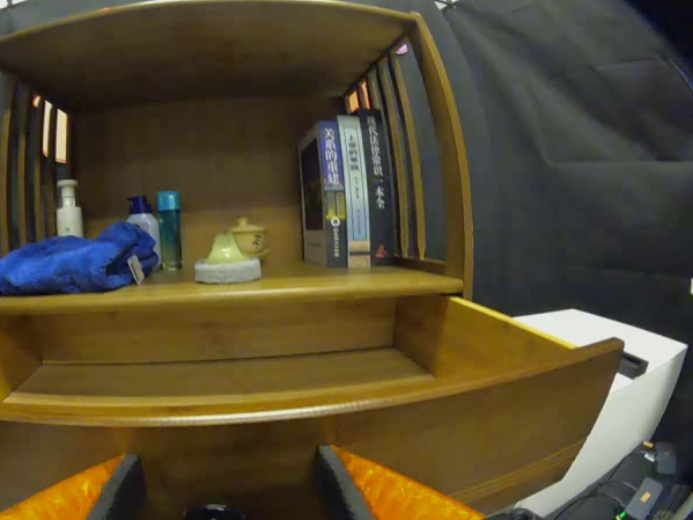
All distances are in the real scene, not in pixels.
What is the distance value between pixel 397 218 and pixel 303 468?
0.484 metres

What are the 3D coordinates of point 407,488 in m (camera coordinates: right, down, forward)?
(0.028, 0.085, 0.107)

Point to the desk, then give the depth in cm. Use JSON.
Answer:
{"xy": [285, 285], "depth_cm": 39.7}

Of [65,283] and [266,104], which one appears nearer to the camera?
[65,283]

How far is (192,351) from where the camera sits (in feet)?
1.461

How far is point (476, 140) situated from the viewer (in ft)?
4.410

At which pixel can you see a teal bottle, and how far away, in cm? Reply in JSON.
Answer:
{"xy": [169, 229], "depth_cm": 58.4}

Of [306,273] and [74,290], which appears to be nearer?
[74,290]

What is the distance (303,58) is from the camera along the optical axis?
55.8cm

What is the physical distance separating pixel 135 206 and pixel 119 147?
184 millimetres

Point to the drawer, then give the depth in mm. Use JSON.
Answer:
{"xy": [215, 433], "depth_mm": 124}

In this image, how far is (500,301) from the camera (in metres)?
1.360

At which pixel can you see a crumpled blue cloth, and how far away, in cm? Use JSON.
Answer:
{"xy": [74, 264], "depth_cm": 32.6}

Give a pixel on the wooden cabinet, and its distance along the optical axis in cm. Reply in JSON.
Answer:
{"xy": [215, 51], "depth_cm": 48.7}

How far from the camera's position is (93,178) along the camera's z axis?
0.606 meters

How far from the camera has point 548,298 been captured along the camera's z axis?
4.754ft

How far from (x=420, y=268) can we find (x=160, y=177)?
0.507 metres

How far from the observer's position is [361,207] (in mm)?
570

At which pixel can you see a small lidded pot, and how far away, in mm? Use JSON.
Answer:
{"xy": [249, 236], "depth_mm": 614}

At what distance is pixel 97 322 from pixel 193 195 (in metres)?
0.362

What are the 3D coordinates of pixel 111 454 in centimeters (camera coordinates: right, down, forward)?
(-8.8, 8.9, 11.0)

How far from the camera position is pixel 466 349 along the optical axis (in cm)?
37.7

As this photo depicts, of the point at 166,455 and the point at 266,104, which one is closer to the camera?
the point at 166,455
